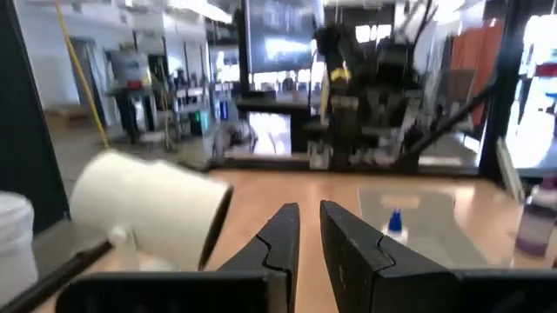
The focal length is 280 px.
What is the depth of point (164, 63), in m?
4.389
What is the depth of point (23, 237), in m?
1.167
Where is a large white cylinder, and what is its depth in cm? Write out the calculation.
Pixel: (149, 209)
Opposite edges: (136, 238), (164, 160)
Apparent size = √((164 - 136)² + (238 - 160)²) = 83 px
True size ≈ 9.3 cm
Depth = focal length × true size / apparent size = 280 × 9.3 / 83 = 31.4 cm
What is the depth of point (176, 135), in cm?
447.6
